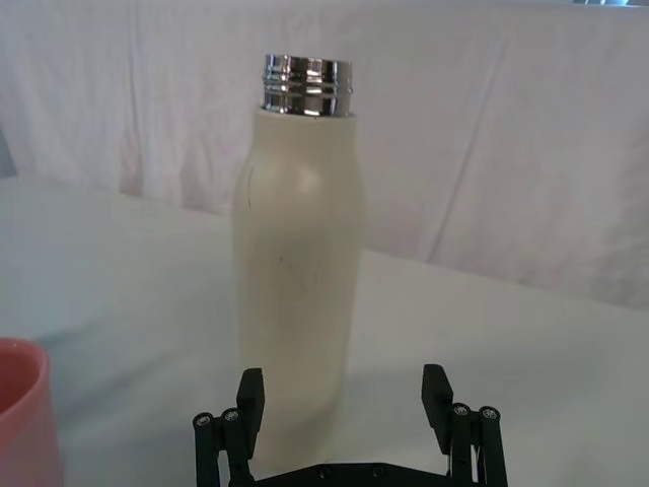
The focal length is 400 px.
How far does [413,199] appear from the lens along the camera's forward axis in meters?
0.542

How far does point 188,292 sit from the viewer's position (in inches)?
16.35

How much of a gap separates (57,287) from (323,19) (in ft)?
1.442

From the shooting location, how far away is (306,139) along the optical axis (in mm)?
167

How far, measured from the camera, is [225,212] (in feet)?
2.176

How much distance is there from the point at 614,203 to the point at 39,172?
966 mm

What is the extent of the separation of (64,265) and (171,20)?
38.1cm

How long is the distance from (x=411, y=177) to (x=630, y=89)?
25.1cm

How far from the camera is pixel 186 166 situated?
2.159 ft

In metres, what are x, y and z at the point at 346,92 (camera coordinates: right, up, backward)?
(0.008, 0.070, -0.178)

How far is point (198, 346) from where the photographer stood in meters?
0.340

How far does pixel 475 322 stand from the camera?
0.412 meters

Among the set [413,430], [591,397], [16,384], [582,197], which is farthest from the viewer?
[582,197]

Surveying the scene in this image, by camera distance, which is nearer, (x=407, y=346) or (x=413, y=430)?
(x=413, y=430)

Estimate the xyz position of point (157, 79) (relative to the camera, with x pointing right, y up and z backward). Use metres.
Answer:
(-0.265, 0.265, -0.617)

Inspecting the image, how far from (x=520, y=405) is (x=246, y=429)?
0.246 m

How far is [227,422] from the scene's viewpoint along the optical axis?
0.148 metres

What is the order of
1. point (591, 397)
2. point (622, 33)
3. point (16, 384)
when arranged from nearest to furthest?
point (16, 384)
point (591, 397)
point (622, 33)

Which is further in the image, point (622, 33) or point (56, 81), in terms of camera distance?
point (56, 81)

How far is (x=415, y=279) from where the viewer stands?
48.9cm

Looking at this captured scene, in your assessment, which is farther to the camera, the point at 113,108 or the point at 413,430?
the point at 113,108

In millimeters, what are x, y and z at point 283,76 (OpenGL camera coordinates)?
(-18, 71, -163)

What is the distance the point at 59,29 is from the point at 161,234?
408 mm
